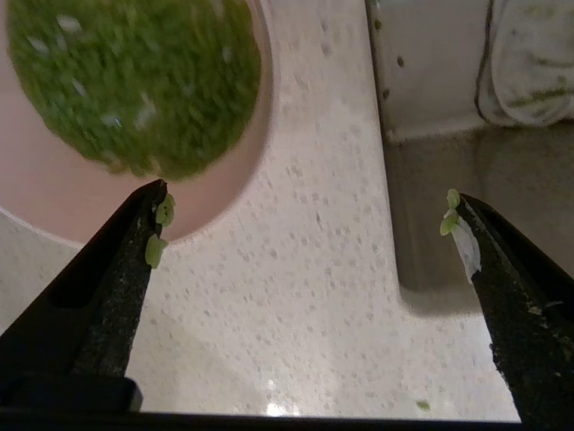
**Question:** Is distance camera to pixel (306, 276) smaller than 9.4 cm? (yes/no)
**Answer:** no

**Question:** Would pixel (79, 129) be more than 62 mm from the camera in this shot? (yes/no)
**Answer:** yes

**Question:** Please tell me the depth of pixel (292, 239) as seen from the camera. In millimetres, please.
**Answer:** ~174 mm

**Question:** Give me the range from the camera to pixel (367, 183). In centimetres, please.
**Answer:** ~15.8 cm

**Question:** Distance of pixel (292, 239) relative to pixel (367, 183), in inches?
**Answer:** ~1.6 in

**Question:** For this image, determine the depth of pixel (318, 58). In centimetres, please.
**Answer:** ~13.8 cm

